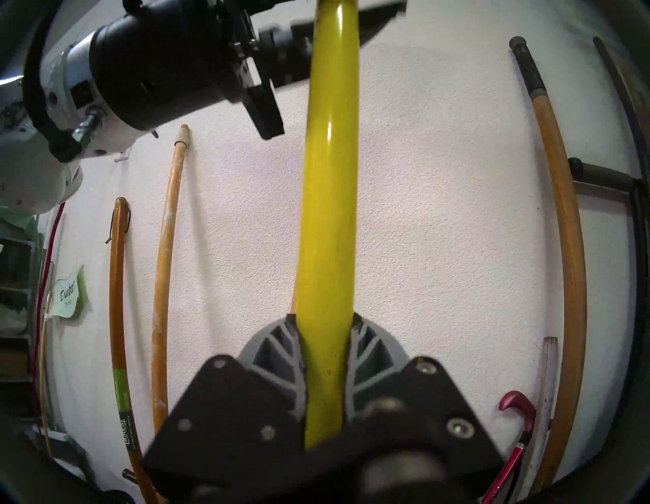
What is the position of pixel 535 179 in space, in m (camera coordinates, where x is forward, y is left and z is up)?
(0.379, -0.378, 0.118)

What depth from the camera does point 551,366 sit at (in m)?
0.302

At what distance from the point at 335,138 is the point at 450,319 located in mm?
375

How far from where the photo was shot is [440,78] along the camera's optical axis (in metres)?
0.449

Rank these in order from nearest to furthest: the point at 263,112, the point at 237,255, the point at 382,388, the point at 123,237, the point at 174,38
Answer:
the point at 382,388 → the point at 174,38 → the point at 263,112 → the point at 237,255 → the point at 123,237

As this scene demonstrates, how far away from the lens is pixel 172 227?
45.3 centimetres

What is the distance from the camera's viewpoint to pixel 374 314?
0.409 metres

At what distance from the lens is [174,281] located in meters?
0.516

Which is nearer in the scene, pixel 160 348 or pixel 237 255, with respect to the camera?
pixel 160 348

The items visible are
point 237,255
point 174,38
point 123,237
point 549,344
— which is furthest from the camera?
point 123,237

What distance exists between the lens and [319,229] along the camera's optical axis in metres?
0.108

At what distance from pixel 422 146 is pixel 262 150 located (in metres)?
0.321

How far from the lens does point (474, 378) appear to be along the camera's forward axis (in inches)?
13.98

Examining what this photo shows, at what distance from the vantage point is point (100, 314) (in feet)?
1.846

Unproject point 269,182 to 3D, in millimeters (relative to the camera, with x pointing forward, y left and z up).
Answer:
(498, 106, 133)

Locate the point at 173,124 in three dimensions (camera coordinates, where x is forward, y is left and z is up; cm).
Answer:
(59.7, 38.9, 32.2)

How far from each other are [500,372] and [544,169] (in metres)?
0.358

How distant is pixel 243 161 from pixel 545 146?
1.879 feet

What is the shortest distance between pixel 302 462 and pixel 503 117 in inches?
22.88

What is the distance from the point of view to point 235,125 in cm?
54.4

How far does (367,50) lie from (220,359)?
0.647 metres

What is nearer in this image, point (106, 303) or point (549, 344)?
point (549, 344)
